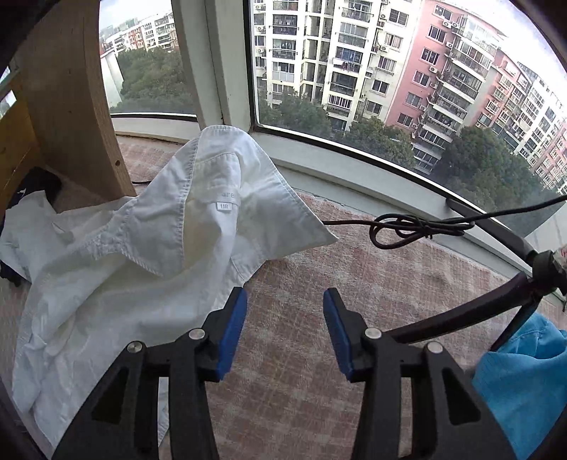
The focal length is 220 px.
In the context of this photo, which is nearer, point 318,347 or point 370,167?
point 318,347

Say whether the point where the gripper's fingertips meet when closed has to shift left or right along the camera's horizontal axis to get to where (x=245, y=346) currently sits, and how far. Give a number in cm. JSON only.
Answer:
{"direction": "left", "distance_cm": 2.8}

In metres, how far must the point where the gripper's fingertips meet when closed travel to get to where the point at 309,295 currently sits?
0.034

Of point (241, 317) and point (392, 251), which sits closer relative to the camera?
point (241, 317)

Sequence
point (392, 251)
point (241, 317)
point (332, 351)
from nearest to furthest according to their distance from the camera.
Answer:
1. point (241, 317)
2. point (332, 351)
3. point (392, 251)

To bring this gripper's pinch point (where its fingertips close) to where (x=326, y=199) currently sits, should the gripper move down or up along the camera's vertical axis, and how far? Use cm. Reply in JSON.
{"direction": "up", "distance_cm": 7.0}

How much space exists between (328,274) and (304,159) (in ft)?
0.386

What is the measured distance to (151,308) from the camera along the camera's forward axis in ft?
0.469

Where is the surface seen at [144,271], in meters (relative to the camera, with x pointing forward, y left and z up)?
(0.155, 0.116, -0.030)

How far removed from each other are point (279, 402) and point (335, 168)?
0.212 m

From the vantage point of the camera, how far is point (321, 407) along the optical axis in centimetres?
11.8

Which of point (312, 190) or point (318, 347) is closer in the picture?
point (318, 347)

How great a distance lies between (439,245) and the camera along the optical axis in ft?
0.582

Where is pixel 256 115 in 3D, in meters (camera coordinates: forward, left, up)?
(0.227, 0.031, 0.141)

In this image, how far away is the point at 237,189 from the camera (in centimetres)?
15.5

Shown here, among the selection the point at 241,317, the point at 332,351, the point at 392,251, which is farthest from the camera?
the point at 392,251

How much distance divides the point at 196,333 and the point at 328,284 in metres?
0.110

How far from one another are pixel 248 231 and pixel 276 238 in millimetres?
22

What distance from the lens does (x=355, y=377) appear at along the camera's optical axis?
62 millimetres

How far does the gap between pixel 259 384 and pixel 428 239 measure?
19.4 cm

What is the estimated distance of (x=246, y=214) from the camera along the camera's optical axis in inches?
6.38

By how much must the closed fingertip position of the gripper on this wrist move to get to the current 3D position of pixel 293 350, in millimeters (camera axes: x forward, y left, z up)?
(9, -6, -44)

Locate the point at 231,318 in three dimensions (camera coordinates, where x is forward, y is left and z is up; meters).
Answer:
(0.091, 0.023, -0.037)

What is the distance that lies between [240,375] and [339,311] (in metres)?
0.091

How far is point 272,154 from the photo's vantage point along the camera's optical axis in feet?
0.703

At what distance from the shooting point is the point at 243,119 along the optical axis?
0.216 metres

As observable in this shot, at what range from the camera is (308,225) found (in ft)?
0.494
